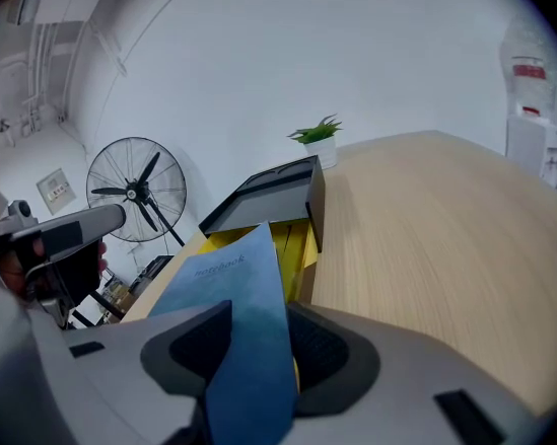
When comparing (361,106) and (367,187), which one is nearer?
(367,187)

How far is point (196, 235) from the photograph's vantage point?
0.425 m

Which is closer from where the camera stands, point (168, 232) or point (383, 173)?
point (383, 173)

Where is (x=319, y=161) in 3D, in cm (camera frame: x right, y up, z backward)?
(9.7, 14.3, -34.8)

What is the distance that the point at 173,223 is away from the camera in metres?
1.044

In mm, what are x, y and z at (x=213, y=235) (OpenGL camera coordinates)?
(-117, -24, -262)

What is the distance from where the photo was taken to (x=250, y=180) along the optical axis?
1.296 feet

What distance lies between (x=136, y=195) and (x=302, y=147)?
3.561 feet

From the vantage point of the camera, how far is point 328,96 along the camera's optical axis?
0.582m

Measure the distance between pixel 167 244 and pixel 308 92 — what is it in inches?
87.74

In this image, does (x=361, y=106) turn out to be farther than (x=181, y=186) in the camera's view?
No

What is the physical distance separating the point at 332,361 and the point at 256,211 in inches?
8.85

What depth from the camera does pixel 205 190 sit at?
107.6 cm

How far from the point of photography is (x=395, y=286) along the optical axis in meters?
0.132

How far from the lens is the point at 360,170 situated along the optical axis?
388 mm

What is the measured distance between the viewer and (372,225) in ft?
0.700

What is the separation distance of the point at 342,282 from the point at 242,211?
0.654 ft
